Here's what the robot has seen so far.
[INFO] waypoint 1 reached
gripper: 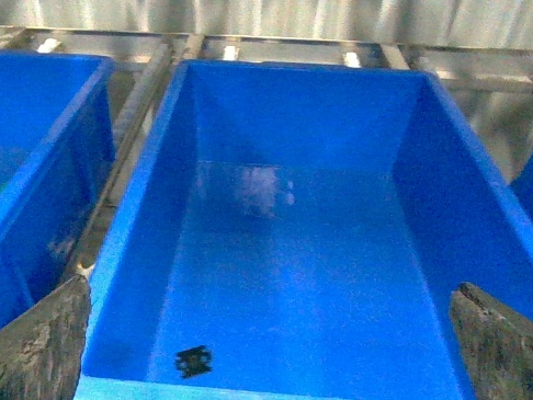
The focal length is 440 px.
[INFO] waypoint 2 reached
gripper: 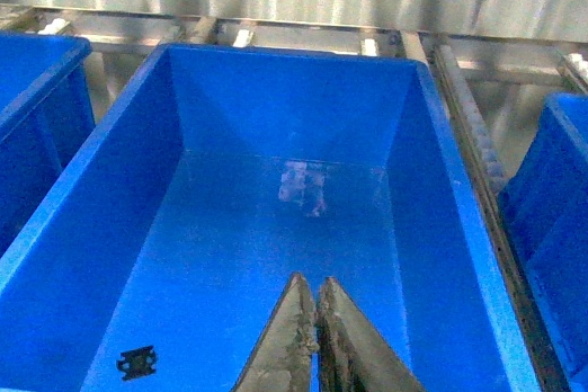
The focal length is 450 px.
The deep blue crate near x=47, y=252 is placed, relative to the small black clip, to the left in this shot.
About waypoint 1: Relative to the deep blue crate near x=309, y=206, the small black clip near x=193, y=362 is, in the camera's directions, 0.16 metres to the left, 0.16 metres down and 0.20 metres back.
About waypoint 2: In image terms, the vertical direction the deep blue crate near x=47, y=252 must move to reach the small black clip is down.
